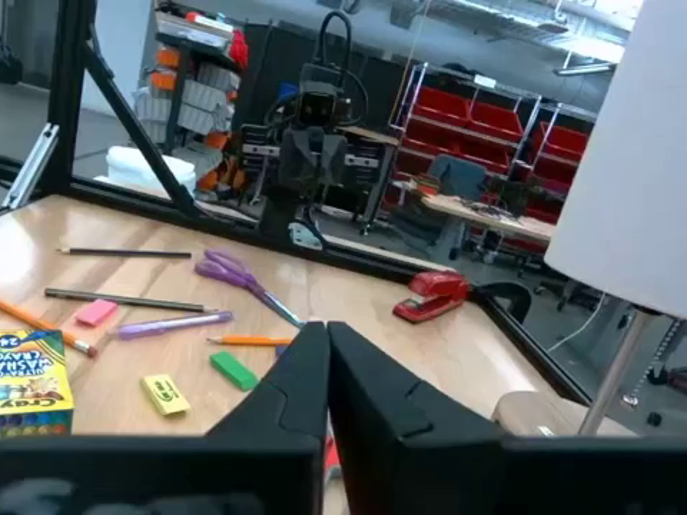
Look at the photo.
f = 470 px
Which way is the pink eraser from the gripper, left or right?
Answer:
left
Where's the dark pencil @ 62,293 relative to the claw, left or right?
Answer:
left
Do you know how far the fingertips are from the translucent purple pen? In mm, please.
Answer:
349
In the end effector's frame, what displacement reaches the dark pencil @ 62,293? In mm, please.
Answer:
left by 224 / down by 136 / forward by 317
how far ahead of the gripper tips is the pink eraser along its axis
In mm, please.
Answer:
296
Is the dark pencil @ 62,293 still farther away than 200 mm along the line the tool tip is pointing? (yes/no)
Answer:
Yes
